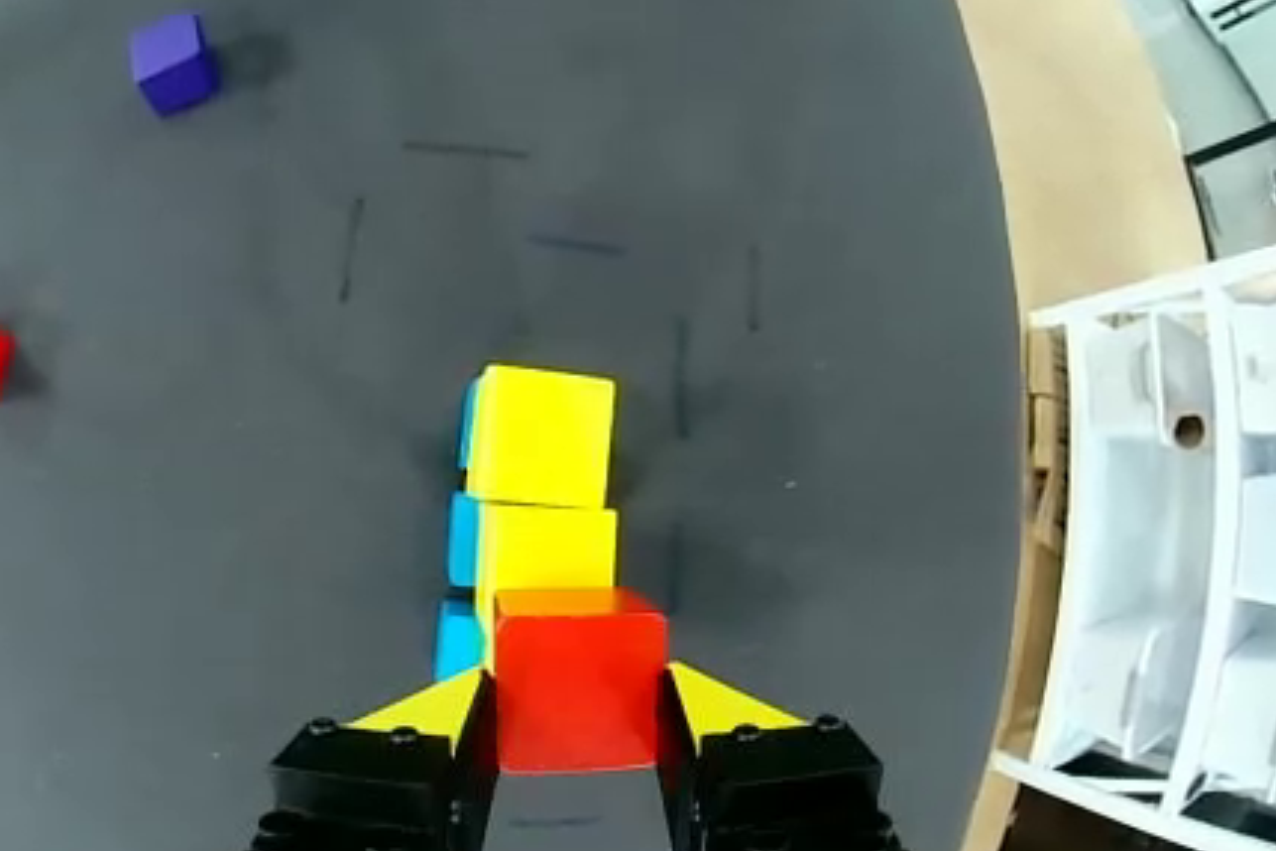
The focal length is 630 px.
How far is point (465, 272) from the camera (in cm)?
22.6
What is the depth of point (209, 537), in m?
0.197
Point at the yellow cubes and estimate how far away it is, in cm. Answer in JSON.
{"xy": [542, 432], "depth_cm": 14.1}
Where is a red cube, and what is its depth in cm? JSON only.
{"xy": [575, 679], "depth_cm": 10.3}
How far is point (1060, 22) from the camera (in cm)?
146.5
